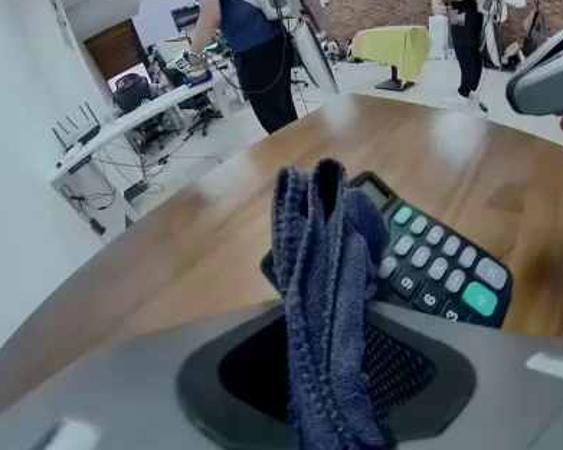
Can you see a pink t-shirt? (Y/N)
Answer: N
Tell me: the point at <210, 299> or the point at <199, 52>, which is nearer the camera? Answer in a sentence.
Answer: Of the point at <210, 299> and the point at <199, 52>, the one in front from the camera's view is the point at <210, 299>.
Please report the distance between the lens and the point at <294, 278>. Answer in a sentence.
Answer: The depth of the point at <294, 278> is 0.087 metres.
